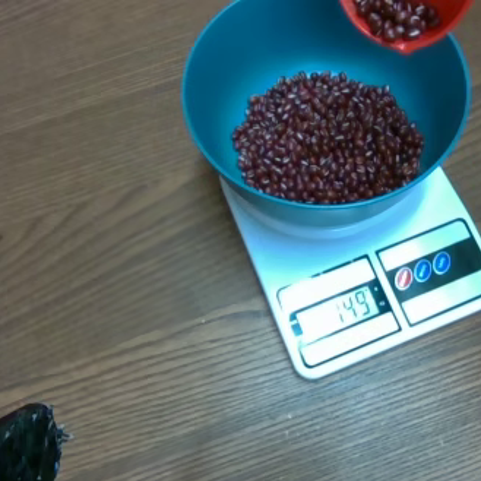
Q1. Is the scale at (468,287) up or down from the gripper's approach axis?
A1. You'd move down.

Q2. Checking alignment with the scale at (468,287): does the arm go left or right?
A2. Right, as far as I can tell.

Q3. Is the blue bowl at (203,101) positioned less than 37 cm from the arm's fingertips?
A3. Yes

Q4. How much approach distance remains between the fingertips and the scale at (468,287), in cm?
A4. That'd be 21.0 cm.

